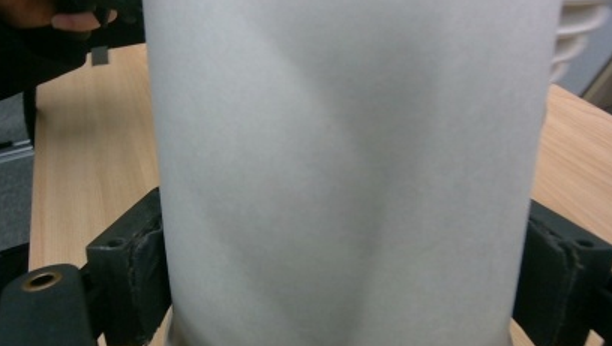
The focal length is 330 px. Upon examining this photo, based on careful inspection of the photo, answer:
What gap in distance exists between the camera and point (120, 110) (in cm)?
35.5

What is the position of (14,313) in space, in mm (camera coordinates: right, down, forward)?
(-47, 23, 51)

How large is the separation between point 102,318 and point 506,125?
8.0 centimetres

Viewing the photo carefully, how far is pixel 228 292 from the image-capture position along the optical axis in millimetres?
58

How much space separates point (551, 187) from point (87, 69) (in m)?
0.537

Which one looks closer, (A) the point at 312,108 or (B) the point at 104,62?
(A) the point at 312,108

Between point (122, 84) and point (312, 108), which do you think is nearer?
point (312, 108)

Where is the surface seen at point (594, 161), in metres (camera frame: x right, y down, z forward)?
(0.294, -0.012, 0.335)

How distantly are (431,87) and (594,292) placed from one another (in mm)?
54

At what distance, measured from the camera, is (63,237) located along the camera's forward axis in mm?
246

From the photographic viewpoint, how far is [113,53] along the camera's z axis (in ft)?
1.436

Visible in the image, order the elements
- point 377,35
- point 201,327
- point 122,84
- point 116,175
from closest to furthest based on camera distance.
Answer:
1. point 377,35
2. point 201,327
3. point 116,175
4. point 122,84

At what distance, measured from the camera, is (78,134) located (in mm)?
327

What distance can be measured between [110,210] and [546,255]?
0.292 metres

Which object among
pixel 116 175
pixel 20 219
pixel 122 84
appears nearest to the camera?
pixel 116 175

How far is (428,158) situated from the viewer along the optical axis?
48 mm

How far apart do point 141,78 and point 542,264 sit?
0.437 meters

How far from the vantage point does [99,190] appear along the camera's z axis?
0.918ft

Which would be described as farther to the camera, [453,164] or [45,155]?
[45,155]

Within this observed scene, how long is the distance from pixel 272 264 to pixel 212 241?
0.45 inches

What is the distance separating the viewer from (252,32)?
4.4cm

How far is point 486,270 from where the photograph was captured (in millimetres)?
57

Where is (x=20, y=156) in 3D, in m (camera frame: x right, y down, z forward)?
(-0.968, -0.056, 1.081)
